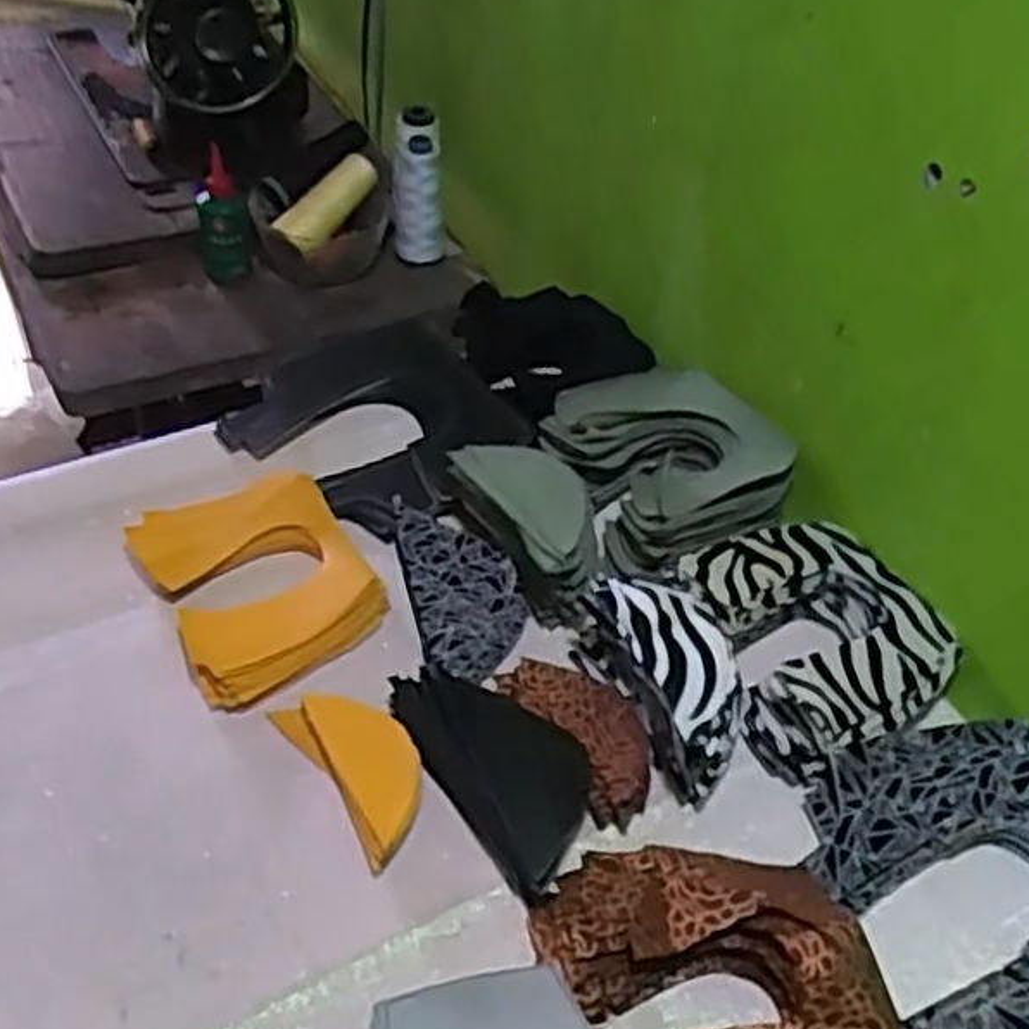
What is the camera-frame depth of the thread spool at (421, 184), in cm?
102.0
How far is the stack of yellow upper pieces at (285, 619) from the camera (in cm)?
73.8
